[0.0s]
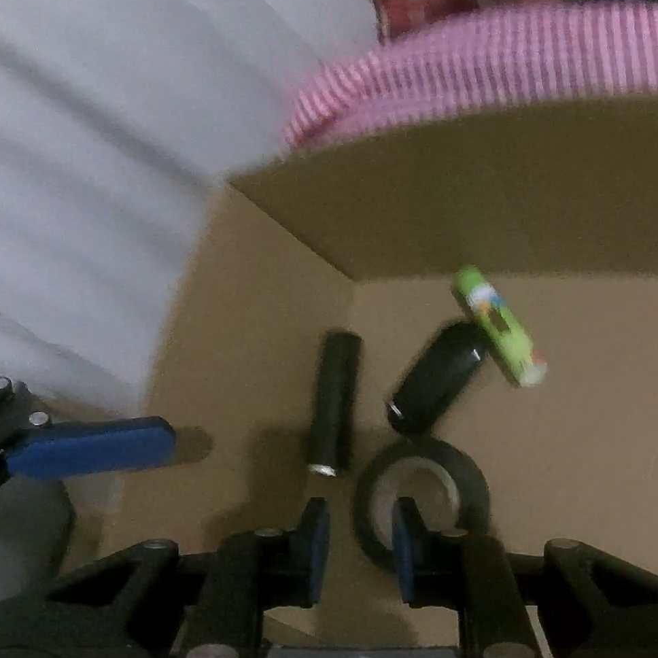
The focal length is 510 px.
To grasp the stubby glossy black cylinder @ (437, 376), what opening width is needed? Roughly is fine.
1 inch
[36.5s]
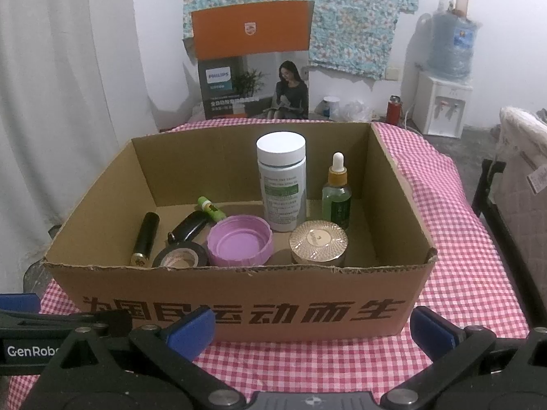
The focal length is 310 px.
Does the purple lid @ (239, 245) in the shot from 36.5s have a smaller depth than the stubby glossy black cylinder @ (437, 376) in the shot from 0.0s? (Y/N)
N
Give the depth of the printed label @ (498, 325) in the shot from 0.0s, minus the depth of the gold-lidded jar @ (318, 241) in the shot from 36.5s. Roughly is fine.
-3 inches
